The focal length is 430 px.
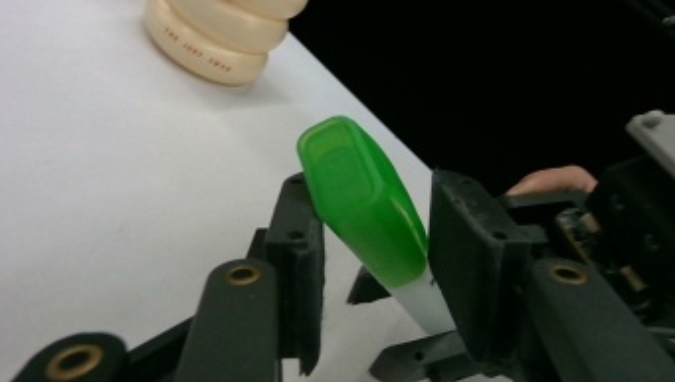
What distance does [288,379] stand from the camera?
20.2 centimetres

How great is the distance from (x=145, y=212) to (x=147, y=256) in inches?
1.03

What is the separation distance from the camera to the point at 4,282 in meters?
0.158

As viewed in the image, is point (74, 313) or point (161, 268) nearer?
point (74, 313)

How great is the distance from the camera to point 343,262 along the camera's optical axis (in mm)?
287

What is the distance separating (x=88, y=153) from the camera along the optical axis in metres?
0.220

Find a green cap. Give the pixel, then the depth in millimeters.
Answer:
(359, 185), 94 millimeters

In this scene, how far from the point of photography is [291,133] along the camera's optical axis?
0.364 metres

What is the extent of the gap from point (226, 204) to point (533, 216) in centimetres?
16.7

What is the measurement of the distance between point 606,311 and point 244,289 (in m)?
0.053

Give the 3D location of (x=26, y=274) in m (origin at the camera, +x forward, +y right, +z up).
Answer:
(0.164, -0.118, -0.031)

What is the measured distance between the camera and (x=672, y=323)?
0.165 meters

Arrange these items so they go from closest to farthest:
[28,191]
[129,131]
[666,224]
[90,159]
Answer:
[666,224], [28,191], [90,159], [129,131]

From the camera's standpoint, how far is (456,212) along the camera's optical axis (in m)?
0.088

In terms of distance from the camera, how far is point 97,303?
17.2 cm

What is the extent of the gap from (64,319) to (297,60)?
0.392 metres

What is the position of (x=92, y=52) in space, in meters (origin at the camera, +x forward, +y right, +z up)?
(0.276, -0.159, 0.090)

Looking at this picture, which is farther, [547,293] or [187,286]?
[187,286]
